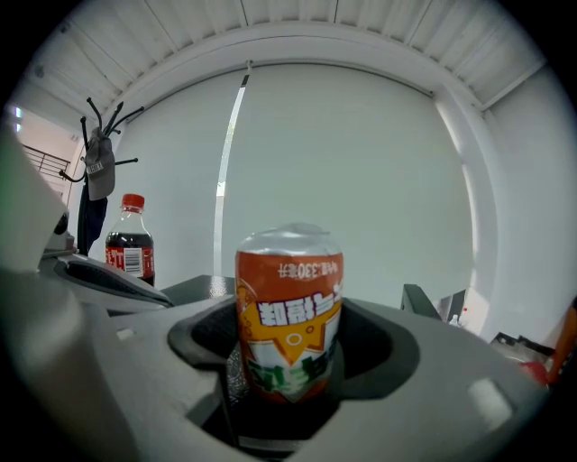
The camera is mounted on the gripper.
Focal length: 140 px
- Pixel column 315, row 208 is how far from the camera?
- The distance between the lens and pixel column 315, row 208 is 23.4in.
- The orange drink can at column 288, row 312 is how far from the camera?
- The distance between the lens and the orange drink can at column 288, row 312 is 2.1in.
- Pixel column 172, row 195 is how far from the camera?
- The distance between the lens and pixel column 172, row 195 is 25.1in.
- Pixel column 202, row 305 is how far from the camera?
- The distance between the lens and pixel column 202, row 305 is 2.4in.
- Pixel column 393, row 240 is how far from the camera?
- The distance between the lens and pixel column 393, row 240 is 22.4in.
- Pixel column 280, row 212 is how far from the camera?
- The distance between the lens and pixel column 280, row 212 is 23.7in.
